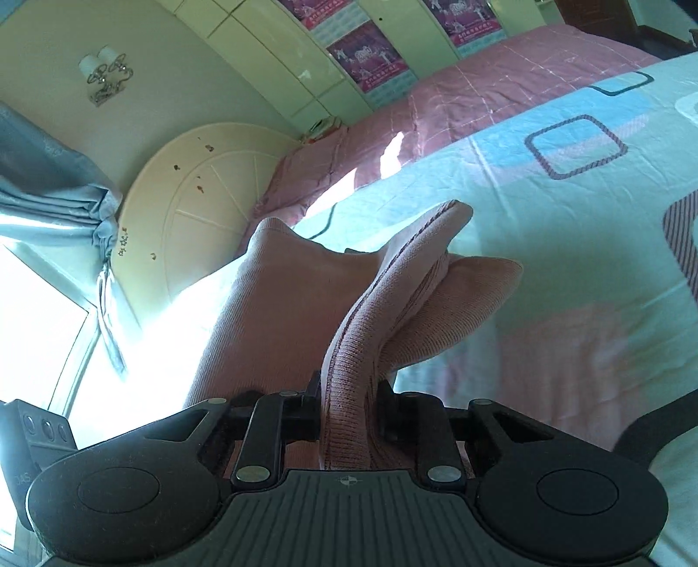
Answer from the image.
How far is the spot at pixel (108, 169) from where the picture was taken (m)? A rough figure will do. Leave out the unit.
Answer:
1.02
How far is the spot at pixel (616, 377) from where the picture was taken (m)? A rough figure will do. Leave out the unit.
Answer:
0.15
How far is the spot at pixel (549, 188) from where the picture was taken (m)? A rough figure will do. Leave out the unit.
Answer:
0.26
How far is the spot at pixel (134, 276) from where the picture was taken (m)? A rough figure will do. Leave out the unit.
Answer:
0.99
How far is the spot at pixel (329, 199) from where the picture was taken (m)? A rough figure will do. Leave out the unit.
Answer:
1.25
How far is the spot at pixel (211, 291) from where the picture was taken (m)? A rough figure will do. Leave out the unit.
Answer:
0.68
